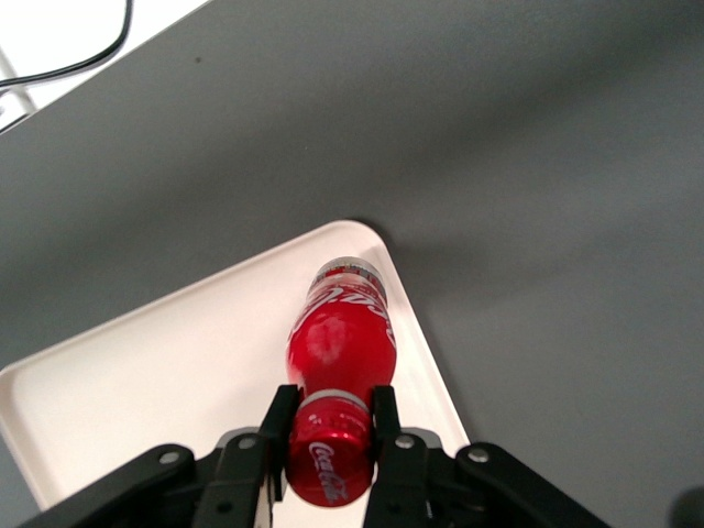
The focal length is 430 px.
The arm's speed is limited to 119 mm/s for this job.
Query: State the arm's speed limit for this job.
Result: 119 mm/s
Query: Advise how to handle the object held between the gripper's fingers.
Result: grip firmly without crushing, lower gently
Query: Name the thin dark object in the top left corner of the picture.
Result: a black cable
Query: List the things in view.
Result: red Coca-Cola bottle, cream-white tray, black gripper, grey surface, black cable
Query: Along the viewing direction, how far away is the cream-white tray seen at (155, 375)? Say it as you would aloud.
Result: thirty-six centimetres
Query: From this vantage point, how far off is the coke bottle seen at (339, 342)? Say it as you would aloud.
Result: sixteen centimetres
